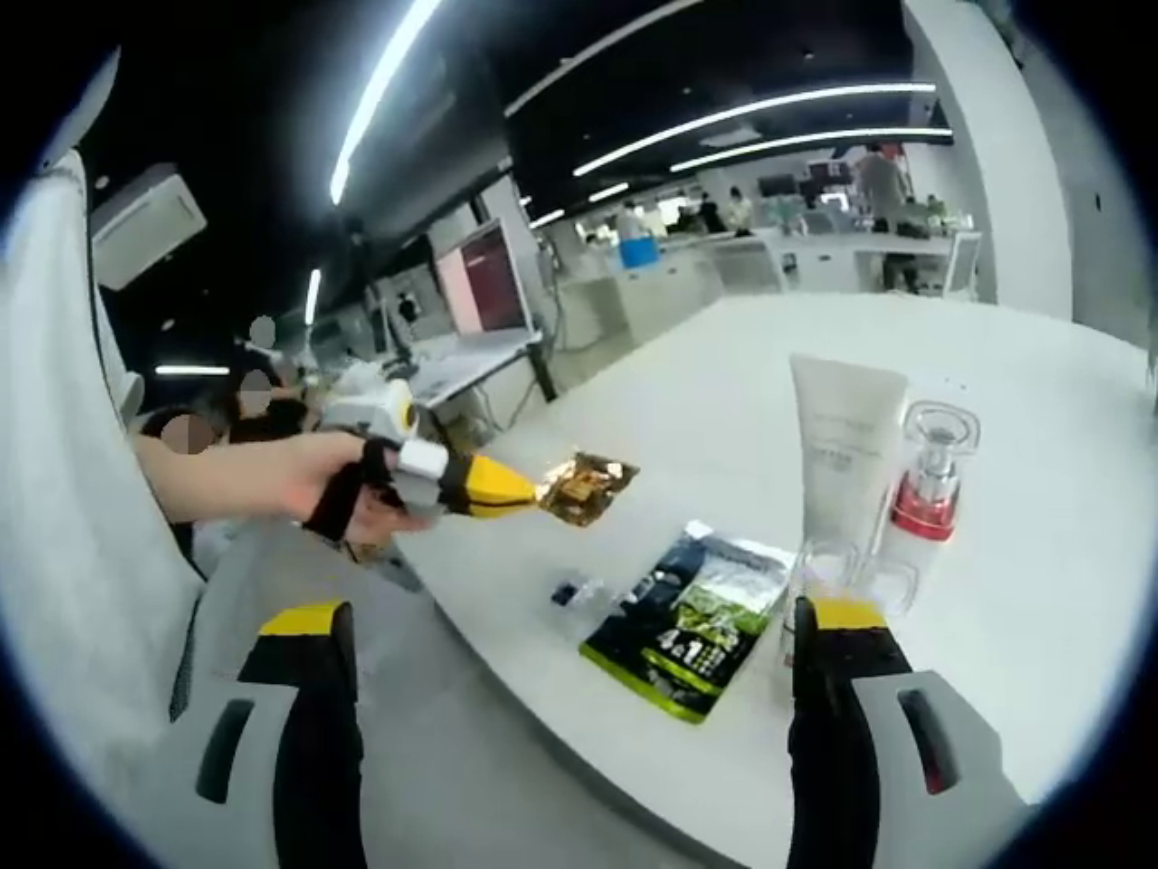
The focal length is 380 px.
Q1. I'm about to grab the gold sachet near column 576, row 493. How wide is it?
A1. 5.3cm

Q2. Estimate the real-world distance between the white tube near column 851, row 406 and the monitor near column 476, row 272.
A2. 76.8cm

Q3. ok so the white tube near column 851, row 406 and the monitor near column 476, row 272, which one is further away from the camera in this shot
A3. The monitor

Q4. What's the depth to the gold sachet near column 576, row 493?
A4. 26.7cm

